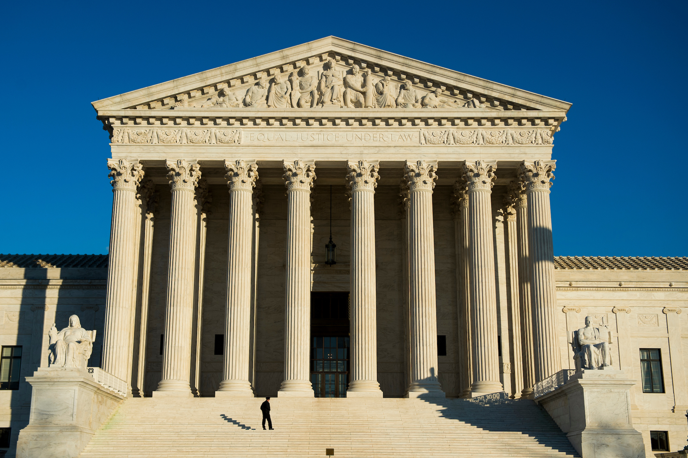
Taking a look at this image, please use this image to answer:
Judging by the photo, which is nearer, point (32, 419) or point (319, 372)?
point (32, 419)

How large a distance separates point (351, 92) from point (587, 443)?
20751 millimetres

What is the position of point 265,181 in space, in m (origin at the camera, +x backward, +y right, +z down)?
(-45.35, -4.43, -2.70)

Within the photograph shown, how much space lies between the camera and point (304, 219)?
40994 mm

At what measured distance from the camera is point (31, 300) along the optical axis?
45430 millimetres

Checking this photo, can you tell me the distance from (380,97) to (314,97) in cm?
342

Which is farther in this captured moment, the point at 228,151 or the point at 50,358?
the point at 228,151

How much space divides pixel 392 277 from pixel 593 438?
17.8 meters

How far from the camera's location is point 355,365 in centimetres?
3895

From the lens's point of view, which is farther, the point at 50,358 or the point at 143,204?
the point at 143,204

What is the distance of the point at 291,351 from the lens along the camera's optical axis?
39.2 meters

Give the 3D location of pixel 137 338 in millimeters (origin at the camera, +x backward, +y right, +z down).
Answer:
(-42848, -10994, 5822)

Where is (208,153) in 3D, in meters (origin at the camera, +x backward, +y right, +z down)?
(-41.12, -6.92, -3.88)

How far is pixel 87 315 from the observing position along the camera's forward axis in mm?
45229

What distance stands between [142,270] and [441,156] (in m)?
17.1

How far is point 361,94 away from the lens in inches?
1648

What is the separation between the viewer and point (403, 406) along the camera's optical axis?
36.6 m

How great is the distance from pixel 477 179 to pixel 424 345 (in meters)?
8.89

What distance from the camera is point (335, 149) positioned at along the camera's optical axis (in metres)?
41.4

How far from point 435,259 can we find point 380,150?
8.27 metres

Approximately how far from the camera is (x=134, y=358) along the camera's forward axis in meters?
42.9
